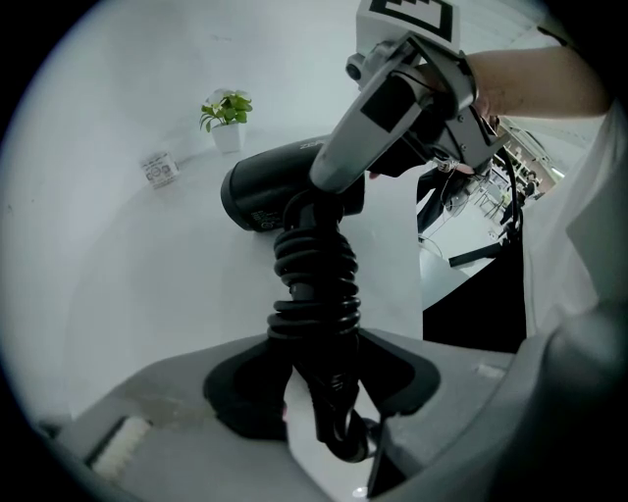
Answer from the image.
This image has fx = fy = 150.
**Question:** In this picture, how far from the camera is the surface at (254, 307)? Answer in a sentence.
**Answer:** The camera is 14.6 centimetres from the surface at (254, 307).

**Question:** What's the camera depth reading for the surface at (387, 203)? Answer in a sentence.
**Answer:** Its depth is about 21.9 centimetres.

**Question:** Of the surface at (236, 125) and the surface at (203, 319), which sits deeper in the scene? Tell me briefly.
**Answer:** The surface at (236, 125), I'd say.

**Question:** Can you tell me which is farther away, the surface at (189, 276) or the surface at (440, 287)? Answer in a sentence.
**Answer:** The surface at (440, 287) is farther.

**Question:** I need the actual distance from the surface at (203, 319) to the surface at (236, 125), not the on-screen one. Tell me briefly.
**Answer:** Somewhere around 37.7 centimetres.

